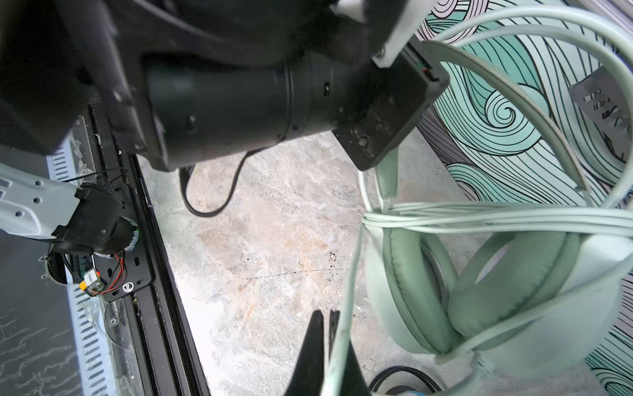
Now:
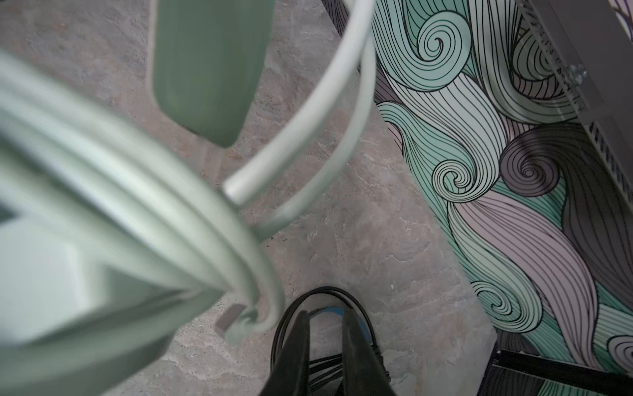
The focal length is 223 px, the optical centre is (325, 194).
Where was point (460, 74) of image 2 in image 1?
[540, 141]
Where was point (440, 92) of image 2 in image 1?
[518, 157]
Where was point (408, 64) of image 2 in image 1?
[477, 130]
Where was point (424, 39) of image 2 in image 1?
[493, 108]
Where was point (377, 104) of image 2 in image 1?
[447, 165]
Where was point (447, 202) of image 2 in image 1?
hidden
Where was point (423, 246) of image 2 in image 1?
hidden
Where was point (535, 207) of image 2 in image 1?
out of view
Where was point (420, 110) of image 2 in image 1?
[496, 173]
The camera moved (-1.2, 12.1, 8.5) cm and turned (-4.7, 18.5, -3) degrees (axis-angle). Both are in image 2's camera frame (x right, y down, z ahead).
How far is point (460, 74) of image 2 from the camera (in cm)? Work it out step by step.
In image 1: (540, 141)
Lens distortion: small, but non-square pixels can throw off triangulation
Depth by eye ≈ 49.8 cm
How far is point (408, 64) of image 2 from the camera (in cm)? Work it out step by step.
In image 1: (477, 130)
Lens distortion: small, but non-square pixels can throw off triangulation
Depth by eye ≈ 56.6 cm
